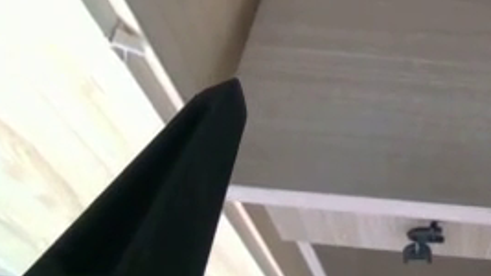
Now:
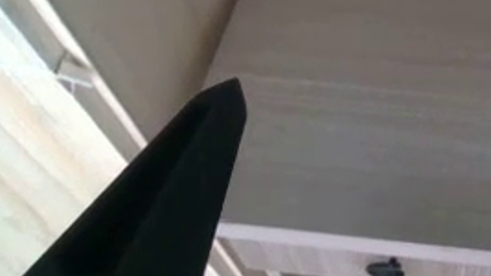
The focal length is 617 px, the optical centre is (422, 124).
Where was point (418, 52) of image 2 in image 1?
[450, 23]
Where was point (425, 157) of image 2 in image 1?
[463, 123]
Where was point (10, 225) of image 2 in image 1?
[41, 203]
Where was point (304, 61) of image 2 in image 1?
[339, 33]
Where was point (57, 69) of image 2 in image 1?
[112, 36]
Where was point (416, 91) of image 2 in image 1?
[451, 60]
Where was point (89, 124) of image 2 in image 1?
[137, 93]
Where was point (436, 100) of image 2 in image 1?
[471, 69]
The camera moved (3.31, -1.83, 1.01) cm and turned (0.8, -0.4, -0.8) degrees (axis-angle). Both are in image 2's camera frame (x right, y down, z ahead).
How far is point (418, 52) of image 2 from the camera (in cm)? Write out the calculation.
Match in image 1: (450, 23)
Lens distortion: small
With the camera's turn undone = (450, 23) rotated by (-0.8, 0.4, 0.8) degrees = (456, 32)
Shift in x = 456 - 418 = 38 px
Pixels from centre = 456 - 422 = 34 px
Depth = (focal length * move right - pixels from centre * move ahead) / shift = (617 * 3.31 - 34 * 1.01) / 38 = (2042.27 - 34.34) / 38 = 2007.93 / 38 = 52.8 cm
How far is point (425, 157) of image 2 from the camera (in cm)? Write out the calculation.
Match in image 1: (463, 123)
Lens distortion: small
With the camera's turn undone = (463, 123) rotated by (-0.8, 0.4, 0.8) degrees = (467, 132)
Shift in x = 467 - 425 = 42 px
Pixels from centre = 467 - 422 = 45 px
Depth = (focal length * move right - pixels from centre * move ahead) / shift = (617 * 3.31 - 45 * 1.01) / 42 = (2042.27 - 45.45) / 42 = 1996.82 / 42 = 47.5 cm
